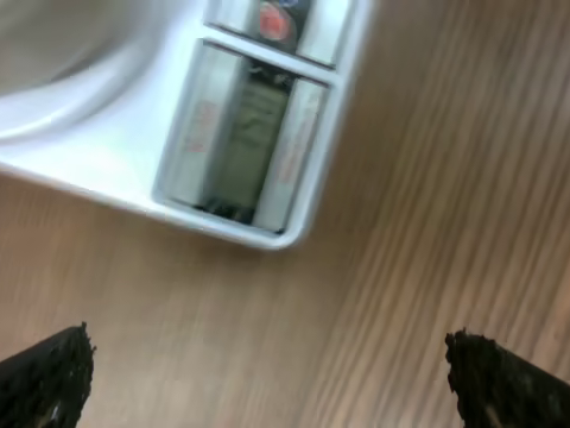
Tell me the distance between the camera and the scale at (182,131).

15.4 cm

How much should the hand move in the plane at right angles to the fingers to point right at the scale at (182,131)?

left: 3.8 cm, then up: 3.4 cm

